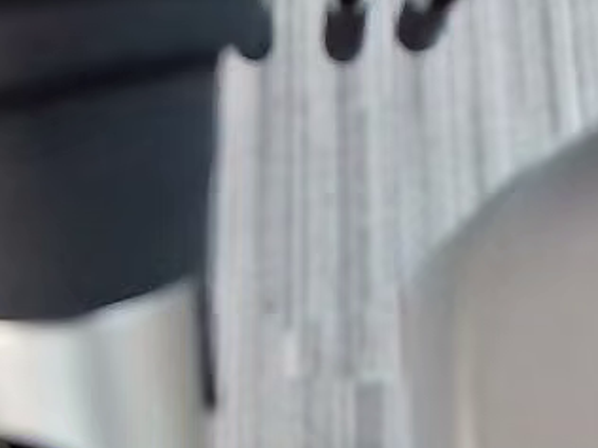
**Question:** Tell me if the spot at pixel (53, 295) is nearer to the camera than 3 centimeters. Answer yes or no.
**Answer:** no

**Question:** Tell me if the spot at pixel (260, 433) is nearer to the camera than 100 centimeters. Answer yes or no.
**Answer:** yes

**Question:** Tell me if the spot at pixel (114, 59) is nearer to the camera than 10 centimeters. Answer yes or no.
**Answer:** yes

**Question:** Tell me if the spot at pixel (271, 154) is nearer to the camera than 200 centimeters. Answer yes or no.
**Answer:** yes

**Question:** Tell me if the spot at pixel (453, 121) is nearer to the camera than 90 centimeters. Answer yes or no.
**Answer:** yes

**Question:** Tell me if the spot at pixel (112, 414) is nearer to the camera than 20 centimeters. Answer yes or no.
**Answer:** yes

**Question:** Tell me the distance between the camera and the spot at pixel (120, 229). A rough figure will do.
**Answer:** 6 centimeters

